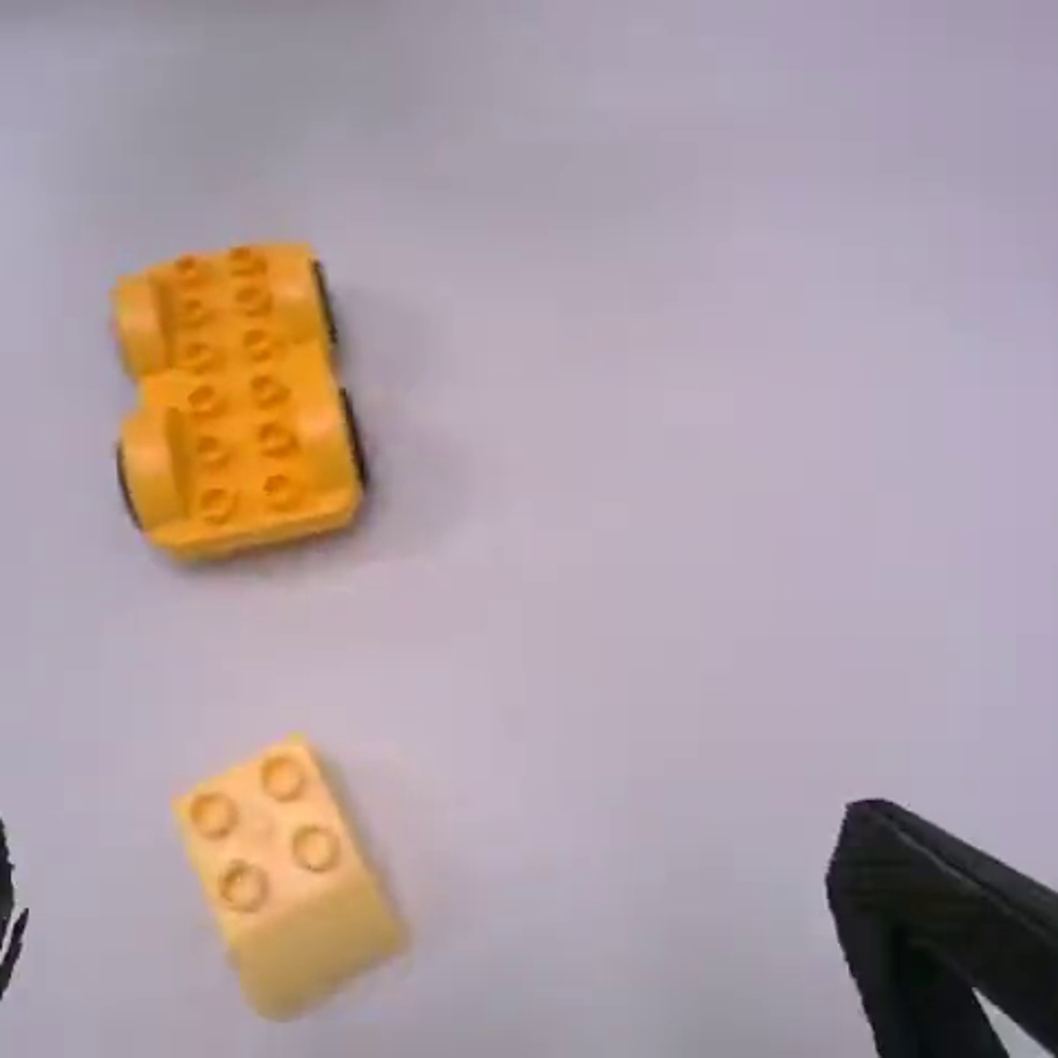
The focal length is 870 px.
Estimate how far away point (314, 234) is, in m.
0.29
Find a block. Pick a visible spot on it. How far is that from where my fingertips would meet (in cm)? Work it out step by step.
Where the fingertips would meet: pixel (425, 855), depth ≈ 9.5 cm
Block: pixel (307, 915), depth ≈ 17.5 cm
Ahead = object depth − fingertip depth = 17.5 − 9.5 = 8.0 cm
Right of the fingertips ≈ -2.3 cm
Down from the fingertips ≈ 4.2 cm
Total distance = √(ahead² + right² + down²) = √(8.0² + (-2.3)² + 4.2²) = 9.3 cm
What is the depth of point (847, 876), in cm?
9.2
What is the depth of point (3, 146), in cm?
31.6
